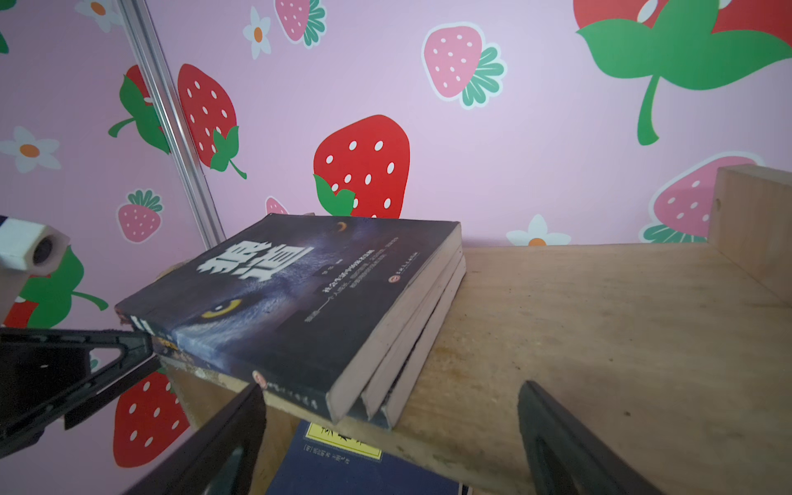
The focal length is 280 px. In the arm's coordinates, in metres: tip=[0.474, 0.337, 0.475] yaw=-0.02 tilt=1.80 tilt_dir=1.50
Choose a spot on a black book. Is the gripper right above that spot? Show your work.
Black book: pixel (295, 303)
Going straight down, the gripper lands at: (406, 471)
Error right in the picture ~ -0.048 m
Error up in the picture ~ 0.054 m
Picture right, in the arm's axes = (cos(yaw), sin(yaw)) = (cos(-0.02), sin(-0.02)) = (1.000, -0.020)
Picture up, in the arm's axes = (-sin(yaw), cos(yaw)) = (0.020, 1.000)
Move = error right * picture right + error up * picture up = -0.048 * (1.000, -0.020) + 0.054 * (0.020, 1.000) = (-0.047, 0.055) m
New position = tip + move = (0.474, 0.337) + (-0.047, 0.055) = (0.427, 0.392) m
Length of the move = sqrt((-0.047)**2 + 0.055**2) = 0.072 m
Lined up (within 0.02 m)? 0.072 >= 0.02, so no
